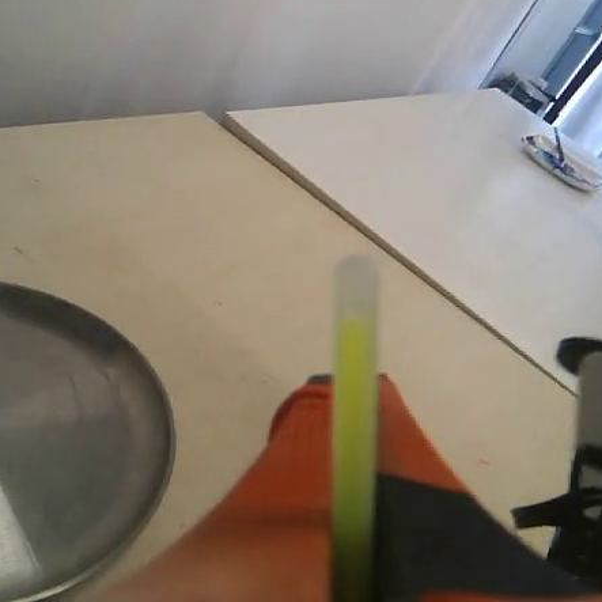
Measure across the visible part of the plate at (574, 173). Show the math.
Actual size ≈ 21.9 cm
Edge pixels: (523, 137), (599, 187)
Apparent size = √((599 - 523)² + (187 - 137)²) = 91 px
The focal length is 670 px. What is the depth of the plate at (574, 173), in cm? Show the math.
Distance = focal length · actual size / apparent size = 670 · 21.9 / 91 = 161.2 cm
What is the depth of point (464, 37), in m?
1.792
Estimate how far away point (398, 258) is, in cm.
86.7
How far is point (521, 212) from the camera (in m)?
1.234
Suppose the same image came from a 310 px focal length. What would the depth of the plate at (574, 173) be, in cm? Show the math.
Distance = focal length · actual size / apparent size = 310 · 21.9 / 91 = 74.6 cm
